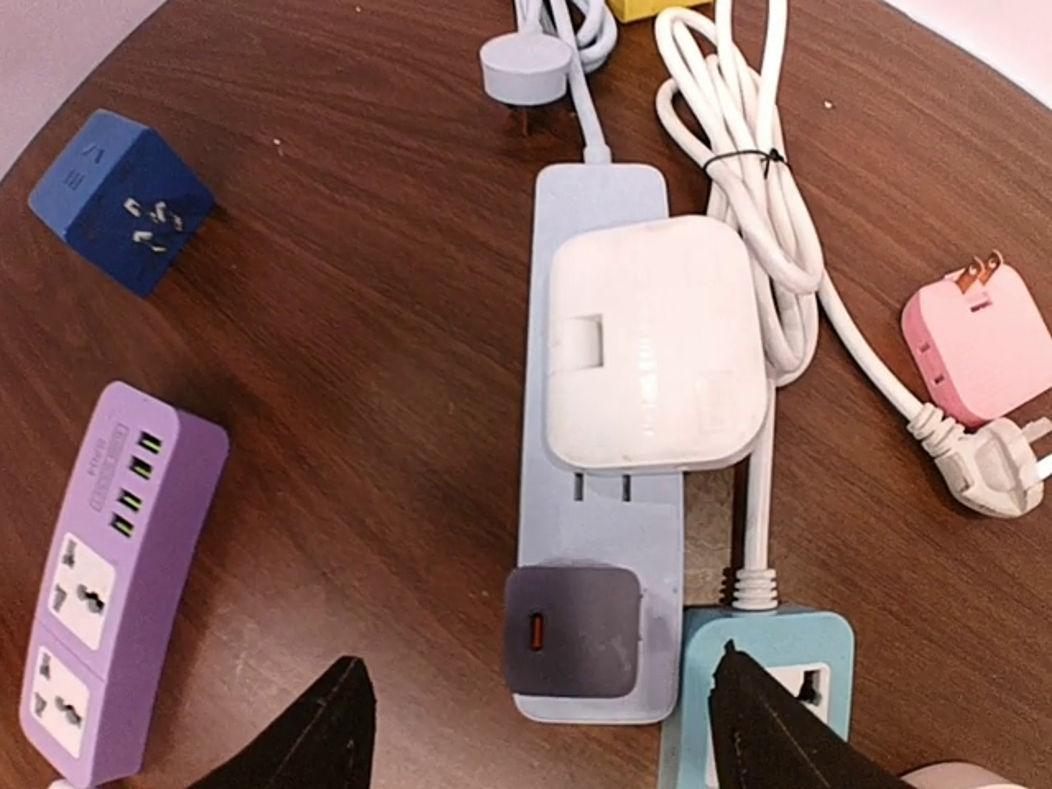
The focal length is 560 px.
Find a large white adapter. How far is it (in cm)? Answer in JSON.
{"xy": [653, 347], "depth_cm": 13.3}
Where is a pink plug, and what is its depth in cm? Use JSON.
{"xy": [983, 347], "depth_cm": 15.9}
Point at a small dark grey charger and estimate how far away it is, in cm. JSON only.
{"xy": [576, 628], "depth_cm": 10.6}
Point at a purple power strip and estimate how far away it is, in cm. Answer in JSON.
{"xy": [109, 609], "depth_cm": 14.4}
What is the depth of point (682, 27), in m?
0.192
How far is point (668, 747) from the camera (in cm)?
13.5
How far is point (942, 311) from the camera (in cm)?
16.6
